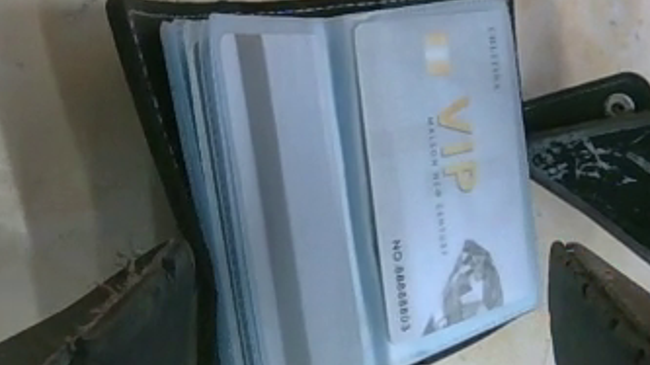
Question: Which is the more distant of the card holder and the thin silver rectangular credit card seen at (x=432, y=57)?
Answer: thin silver rectangular credit card

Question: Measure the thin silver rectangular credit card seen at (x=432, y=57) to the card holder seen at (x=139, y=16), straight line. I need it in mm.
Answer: 95

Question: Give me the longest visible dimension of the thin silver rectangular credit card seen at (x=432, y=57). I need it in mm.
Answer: 91

